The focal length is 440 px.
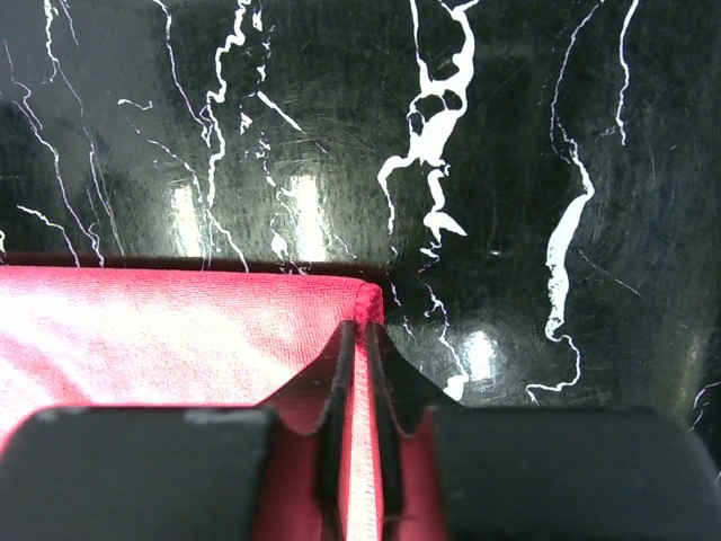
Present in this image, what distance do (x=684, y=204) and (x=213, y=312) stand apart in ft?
0.489

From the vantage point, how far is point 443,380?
16.1 cm

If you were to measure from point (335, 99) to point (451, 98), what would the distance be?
0.114 ft

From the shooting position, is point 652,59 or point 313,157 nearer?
point 652,59

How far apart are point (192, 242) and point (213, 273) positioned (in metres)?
0.015

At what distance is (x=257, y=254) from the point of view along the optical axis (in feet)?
0.523

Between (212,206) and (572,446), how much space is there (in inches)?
5.79

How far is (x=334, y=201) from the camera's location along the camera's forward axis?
14.5 cm

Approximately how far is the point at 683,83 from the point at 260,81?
0.117 m

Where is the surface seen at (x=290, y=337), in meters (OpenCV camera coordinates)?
(-0.026, 0.021, 0.151)

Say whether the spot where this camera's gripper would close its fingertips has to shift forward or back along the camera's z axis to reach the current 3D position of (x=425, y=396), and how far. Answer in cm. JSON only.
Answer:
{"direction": "back", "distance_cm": 6.4}

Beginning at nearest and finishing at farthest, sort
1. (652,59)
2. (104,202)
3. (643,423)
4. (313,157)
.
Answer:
(643,423) → (652,59) → (313,157) → (104,202)

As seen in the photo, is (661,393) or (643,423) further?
(661,393)

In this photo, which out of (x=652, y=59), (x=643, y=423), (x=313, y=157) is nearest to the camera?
(x=643, y=423)

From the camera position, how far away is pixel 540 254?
0.447 ft

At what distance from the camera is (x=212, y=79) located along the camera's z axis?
0.457 feet

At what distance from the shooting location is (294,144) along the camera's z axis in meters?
0.141

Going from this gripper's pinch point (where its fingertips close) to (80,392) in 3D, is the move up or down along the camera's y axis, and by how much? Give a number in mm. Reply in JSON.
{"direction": "down", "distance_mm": 29}

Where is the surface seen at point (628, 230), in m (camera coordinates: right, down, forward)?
(0.077, -0.013, 0.128)

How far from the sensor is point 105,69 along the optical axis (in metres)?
0.146

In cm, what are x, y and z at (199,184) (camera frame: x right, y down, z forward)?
(-5.8, -3.2, 15.4)

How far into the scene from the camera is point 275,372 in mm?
159

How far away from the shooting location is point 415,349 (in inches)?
6.27

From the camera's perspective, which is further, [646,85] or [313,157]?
[313,157]

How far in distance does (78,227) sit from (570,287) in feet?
0.602

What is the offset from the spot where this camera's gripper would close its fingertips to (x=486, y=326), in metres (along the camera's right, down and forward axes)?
(0.043, -0.002, 0.000)

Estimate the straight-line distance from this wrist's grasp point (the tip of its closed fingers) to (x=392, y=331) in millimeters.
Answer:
15
